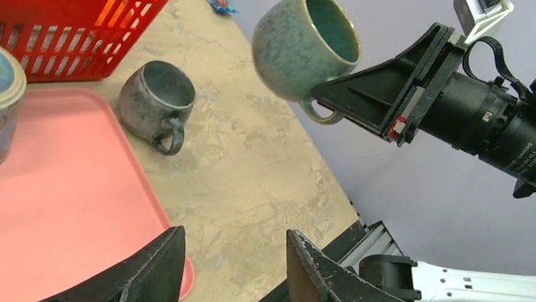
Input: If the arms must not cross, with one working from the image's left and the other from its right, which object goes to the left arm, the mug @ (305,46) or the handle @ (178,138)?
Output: the handle
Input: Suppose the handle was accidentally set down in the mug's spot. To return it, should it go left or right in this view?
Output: left
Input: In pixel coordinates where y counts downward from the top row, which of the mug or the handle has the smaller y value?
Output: the mug
